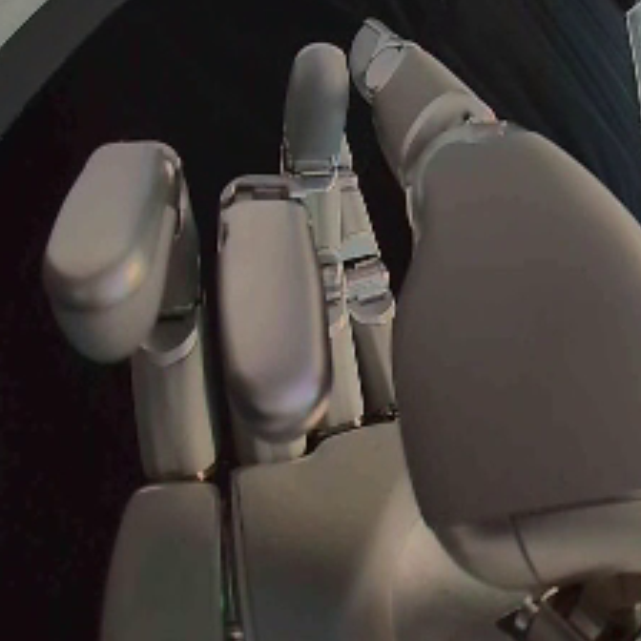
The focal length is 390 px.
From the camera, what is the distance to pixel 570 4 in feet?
4.370

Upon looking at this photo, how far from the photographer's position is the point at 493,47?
0.975 m

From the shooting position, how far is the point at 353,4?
74.1cm

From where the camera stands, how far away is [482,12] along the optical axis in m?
0.987

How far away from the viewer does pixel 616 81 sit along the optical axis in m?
1.414

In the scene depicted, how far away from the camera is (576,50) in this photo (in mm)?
1264
